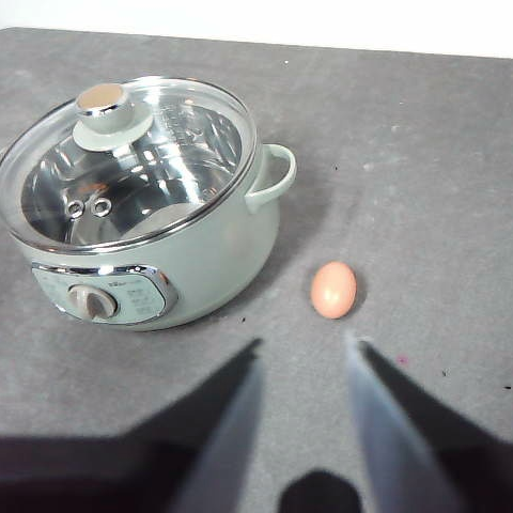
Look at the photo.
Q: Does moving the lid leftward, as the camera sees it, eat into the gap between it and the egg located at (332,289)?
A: no
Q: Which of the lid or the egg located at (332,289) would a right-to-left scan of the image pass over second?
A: the lid
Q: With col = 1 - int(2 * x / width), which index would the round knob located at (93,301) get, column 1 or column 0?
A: column 1
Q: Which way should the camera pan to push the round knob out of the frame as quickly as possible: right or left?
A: right
